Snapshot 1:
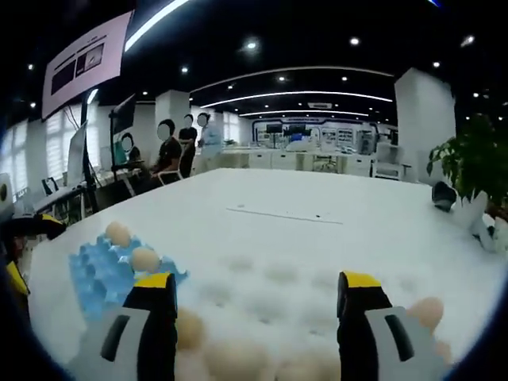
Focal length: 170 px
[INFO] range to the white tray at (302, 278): 0.2 m
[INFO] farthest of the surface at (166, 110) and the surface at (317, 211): the surface at (166, 110)
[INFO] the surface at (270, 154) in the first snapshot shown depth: 2.6 m
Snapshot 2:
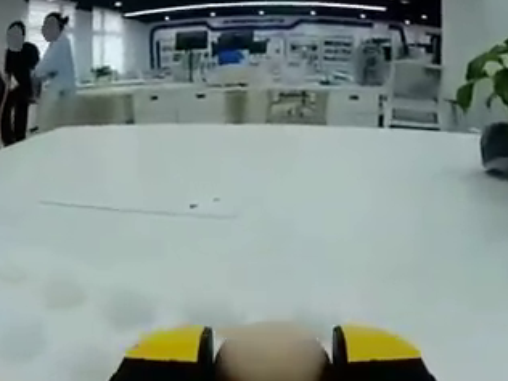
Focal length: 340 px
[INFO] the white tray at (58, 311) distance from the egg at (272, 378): 0.2 m
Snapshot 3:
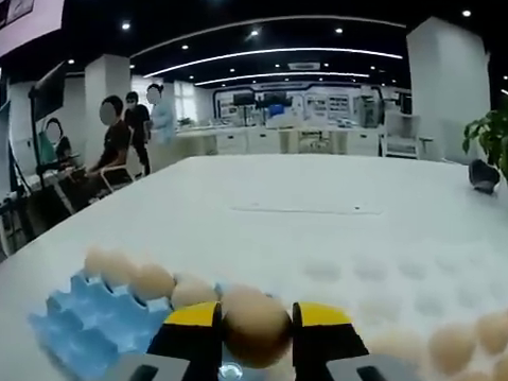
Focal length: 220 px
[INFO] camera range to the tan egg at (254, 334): 0.1 m
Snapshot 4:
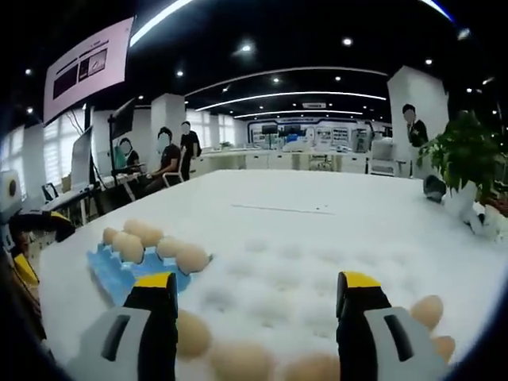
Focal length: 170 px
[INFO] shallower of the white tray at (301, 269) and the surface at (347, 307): the surface at (347, 307)
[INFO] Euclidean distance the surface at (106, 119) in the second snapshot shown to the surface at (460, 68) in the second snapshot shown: 3.7 m
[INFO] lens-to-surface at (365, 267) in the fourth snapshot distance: 0.2 m
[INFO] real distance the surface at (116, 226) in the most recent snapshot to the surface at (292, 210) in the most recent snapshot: 0.5 m
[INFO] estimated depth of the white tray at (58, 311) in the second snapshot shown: 0.2 m
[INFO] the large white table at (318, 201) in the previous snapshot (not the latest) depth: 0.4 m
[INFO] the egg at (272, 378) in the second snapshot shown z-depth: 0.1 m
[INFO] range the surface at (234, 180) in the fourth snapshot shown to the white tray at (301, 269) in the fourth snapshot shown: 0.6 m
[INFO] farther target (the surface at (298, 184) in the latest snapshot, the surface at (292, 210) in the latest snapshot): the surface at (298, 184) in the latest snapshot
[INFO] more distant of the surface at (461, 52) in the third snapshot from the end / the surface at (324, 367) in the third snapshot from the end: the surface at (461, 52) in the third snapshot from the end
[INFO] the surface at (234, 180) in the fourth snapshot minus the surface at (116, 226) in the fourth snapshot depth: 0.4 m
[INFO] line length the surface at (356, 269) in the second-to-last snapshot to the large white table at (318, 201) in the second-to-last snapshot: 0.2 m
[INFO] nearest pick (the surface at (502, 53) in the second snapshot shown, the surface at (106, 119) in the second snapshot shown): the surface at (502, 53) in the second snapshot shown
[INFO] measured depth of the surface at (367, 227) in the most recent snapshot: 0.3 m
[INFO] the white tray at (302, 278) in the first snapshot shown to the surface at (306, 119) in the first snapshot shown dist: 6.1 m
